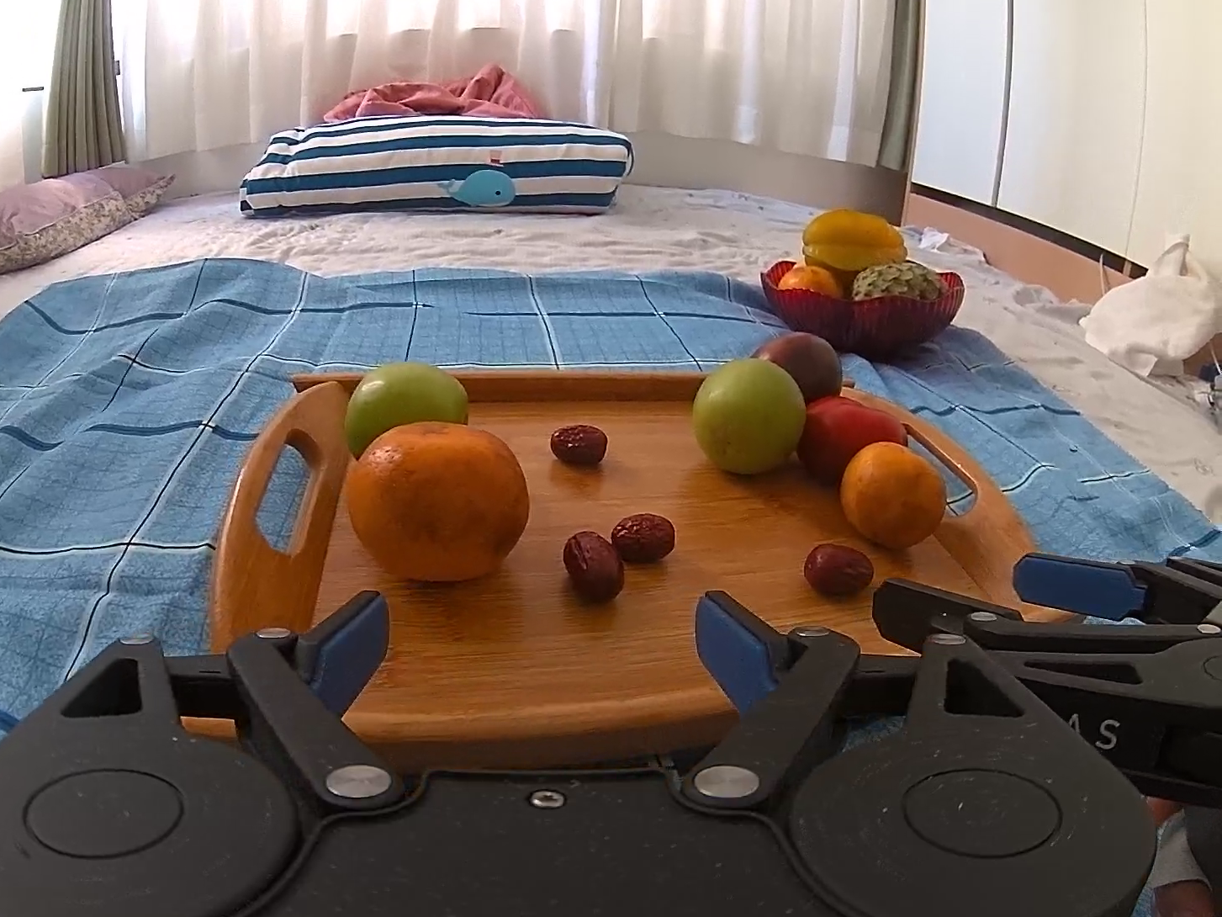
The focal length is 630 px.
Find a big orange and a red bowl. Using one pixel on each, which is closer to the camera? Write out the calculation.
Big orange: at (439, 500), depth ≈ 20.5 cm
Red bowl: at (878, 329), depth ≈ 50.6 cm
Compare the depths: 20.5 < 50.6
Closer to the camera: big orange
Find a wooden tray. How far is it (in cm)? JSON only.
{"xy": [499, 671], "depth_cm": 20.4}
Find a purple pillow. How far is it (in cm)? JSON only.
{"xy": [33, 223], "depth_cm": 82.9}
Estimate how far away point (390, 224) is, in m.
0.925
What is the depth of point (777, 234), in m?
1.046
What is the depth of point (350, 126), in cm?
102.9
